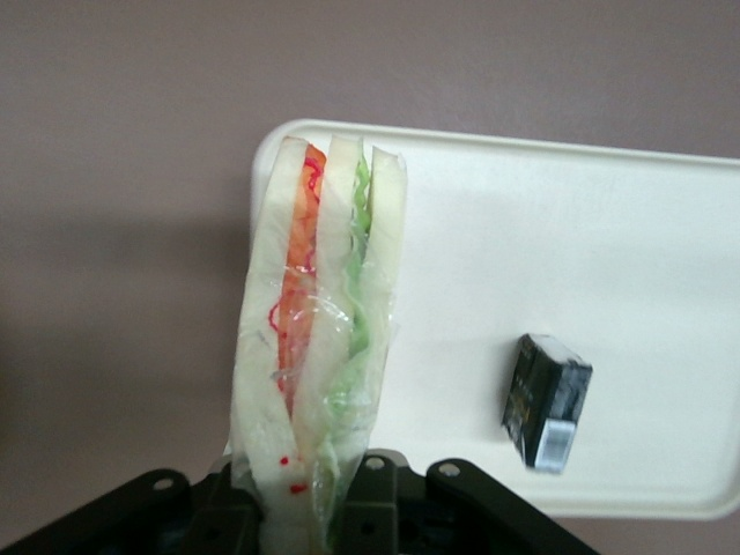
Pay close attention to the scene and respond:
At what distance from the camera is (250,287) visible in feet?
0.379

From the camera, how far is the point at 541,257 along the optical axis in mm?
315

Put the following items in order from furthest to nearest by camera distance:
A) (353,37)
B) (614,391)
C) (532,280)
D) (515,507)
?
(614,391) > (532,280) > (353,37) > (515,507)

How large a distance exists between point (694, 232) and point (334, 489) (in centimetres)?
33.2

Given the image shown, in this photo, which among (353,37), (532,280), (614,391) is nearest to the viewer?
(353,37)

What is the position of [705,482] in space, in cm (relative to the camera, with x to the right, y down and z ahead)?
(26.9, 16.1, 36.1)

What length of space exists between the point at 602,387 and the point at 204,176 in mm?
326

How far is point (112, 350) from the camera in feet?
1.030

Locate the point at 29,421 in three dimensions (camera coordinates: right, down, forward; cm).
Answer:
(-24.7, 9.9, 32.1)

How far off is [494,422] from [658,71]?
0.269m

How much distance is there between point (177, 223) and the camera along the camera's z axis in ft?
0.981

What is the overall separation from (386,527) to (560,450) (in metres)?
0.243

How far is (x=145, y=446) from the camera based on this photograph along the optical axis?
330 millimetres

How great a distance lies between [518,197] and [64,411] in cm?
35.6

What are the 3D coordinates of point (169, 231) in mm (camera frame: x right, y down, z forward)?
(-137, -35, 300)

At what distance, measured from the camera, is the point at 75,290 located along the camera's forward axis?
0.997ft

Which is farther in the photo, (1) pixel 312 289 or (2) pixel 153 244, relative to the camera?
(2) pixel 153 244

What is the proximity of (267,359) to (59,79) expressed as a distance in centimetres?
27.9

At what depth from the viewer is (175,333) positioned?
314 millimetres

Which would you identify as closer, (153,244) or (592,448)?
(153,244)

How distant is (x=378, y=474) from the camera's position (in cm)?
11.3

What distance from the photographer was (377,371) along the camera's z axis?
0.122 metres

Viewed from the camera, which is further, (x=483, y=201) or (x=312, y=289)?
(x=483, y=201)
